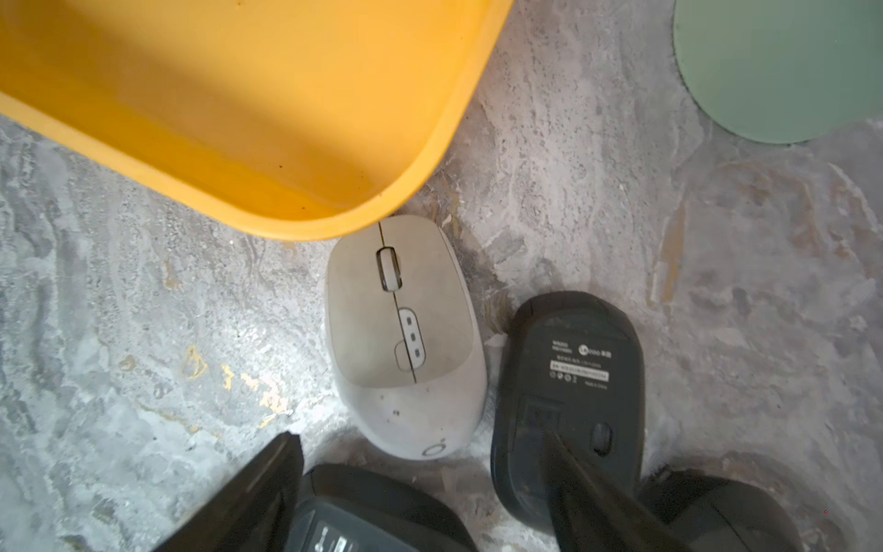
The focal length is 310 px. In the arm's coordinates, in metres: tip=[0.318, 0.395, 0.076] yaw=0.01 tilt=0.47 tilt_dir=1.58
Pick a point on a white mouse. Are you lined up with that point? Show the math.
White mouse: pixel (400, 315)
Spot straight below the gripper: (425, 409)
Offset right in the image ~ -0.010 m
Offset up in the image ~ 0.035 m
Image right, in the arm's axes = (cos(yaw), sin(yaw)) = (cos(0.01), sin(0.01)) = (1.000, 0.010)
Image up, in the arm's axes = (-sin(yaw), cos(yaw)) = (-0.010, 1.000)
Move = offset right * image right + offset up * image up = -0.010 * (1.000, 0.010) + 0.035 * (-0.010, 1.000) = (-0.010, 0.035) m
New position = tip + move = (0.318, 0.395) + (-0.010, 0.035) = (0.308, 0.430) m
Length of the move = sqrt((-0.010)**2 + 0.035**2) = 0.036 m
Lined up (within 0.02 m)? 0.036 >= 0.02, so no
